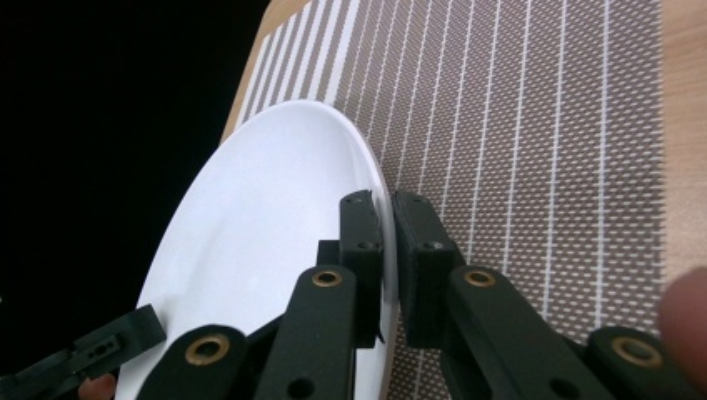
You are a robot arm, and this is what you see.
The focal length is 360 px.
> Distance of the plate near (250, 232) from the lens?
[a] 215 mm [b] 339 mm
[a]
> Distance of the spot at (437, 74) from the lens?
[a] 324 mm [b] 645 mm [c] 82 mm [d] 163 mm
[d]
> Distance of the spot at (581, 294) from the lens?
[a] 50 mm [b] 96 mm
[b]
